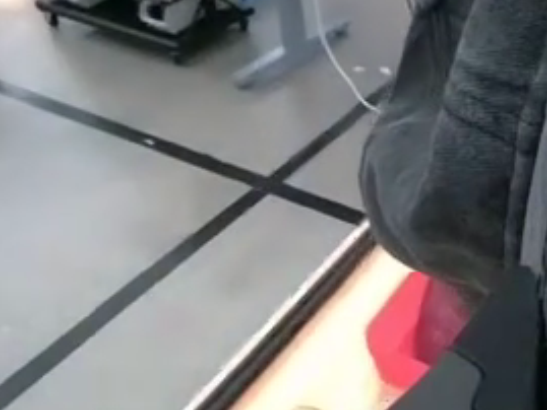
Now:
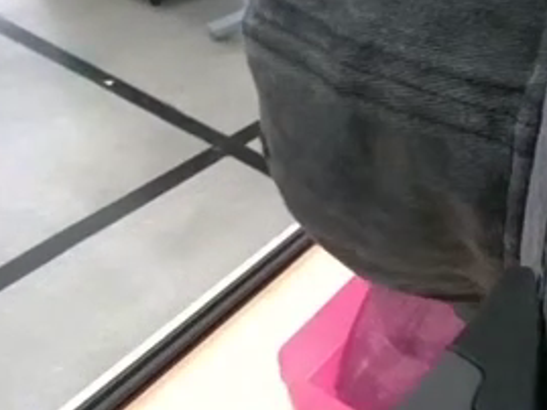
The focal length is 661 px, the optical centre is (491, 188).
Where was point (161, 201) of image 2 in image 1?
[214, 244]
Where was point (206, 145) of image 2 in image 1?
[247, 187]
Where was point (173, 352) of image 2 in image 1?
[276, 346]
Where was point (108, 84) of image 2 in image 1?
[149, 143]
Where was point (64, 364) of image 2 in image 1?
[150, 401]
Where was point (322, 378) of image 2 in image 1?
[405, 347]
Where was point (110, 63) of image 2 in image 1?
[148, 124]
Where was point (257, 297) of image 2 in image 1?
[336, 295]
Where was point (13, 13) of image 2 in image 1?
[51, 90]
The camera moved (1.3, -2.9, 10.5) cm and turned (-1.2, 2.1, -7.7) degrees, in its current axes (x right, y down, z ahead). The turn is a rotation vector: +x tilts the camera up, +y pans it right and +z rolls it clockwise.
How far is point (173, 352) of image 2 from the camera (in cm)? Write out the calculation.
Match in image 1: (276, 346)
Lens distortion: small
Without the rotation = (276, 346) rotated by (1.2, -2.1, 7.7) degrees = (231, 301)
Shift in x = 231 - 173 = 58 px
Pixels from centre = 231 - 491 = -260 px
Depth = (focal length * move right - pixels from centre * move ahead) / shift = (661 * 1.3 - (-260) * 10.5) / 58 = (859.3 - (-2730)) / 58 = 3589.3 / 58 = 61.9 cm
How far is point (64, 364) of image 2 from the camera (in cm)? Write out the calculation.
Match in image 1: (150, 401)
Lens distortion: too large to triangulate
Depth ≈ 149.2 cm
